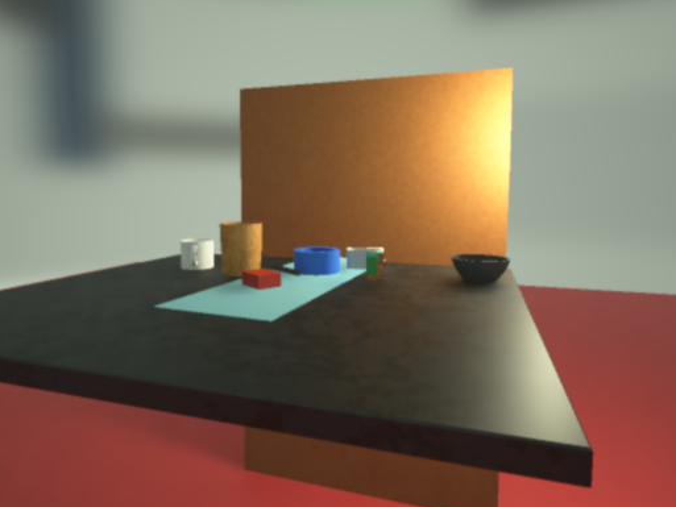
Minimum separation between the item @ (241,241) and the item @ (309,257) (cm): 7 centimeters
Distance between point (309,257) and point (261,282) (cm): 16 centimeters
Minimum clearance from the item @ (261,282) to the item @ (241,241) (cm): 7 centimeters
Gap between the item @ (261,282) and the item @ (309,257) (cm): 10 centimeters
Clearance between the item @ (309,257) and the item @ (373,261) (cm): 8 centimeters
